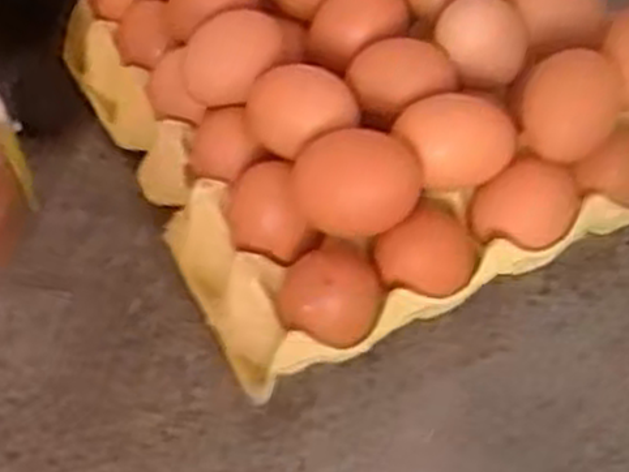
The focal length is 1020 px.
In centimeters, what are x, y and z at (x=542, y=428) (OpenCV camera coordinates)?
(9.3, 7.9, 42.0)

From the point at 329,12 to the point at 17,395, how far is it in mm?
232

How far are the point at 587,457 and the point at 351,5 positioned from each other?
231 millimetres

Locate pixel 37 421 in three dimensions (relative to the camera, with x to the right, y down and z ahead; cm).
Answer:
(-12.0, 8.0, 44.4)

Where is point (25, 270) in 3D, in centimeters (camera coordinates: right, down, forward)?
(-14.3, 1.7, 50.7)

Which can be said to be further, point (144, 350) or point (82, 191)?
point (82, 191)

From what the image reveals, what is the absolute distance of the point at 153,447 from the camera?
43.0 centimetres

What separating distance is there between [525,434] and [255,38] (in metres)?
0.21

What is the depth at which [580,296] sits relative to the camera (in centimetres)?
46.5

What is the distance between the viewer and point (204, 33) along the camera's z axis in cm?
49.8

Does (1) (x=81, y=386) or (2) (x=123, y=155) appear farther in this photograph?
(2) (x=123, y=155)

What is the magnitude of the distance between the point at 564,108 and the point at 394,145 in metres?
0.10

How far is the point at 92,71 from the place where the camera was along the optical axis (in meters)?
0.57

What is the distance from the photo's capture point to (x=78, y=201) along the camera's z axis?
0.54 meters

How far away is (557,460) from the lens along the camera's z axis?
0.41m

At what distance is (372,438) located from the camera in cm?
42.5

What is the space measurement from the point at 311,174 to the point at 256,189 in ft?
0.13

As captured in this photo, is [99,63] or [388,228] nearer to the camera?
[388,228]

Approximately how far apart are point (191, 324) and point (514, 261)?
0.15 metres

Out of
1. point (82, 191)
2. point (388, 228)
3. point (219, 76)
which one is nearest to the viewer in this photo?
point (388, 228)

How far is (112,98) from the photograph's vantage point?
559 mm

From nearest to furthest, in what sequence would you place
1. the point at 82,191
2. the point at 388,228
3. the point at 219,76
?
the point at 388,228 → the point at 219,76 → the point at 82,191

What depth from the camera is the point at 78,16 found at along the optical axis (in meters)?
0.59
